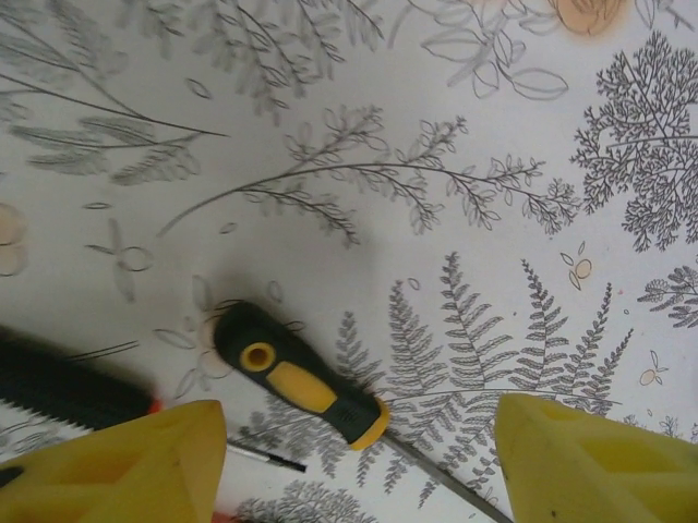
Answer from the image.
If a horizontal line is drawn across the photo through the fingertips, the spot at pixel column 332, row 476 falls below it.
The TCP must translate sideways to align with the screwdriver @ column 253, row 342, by 0.03 metres to the left.
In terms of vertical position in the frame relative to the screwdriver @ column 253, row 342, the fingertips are further down.
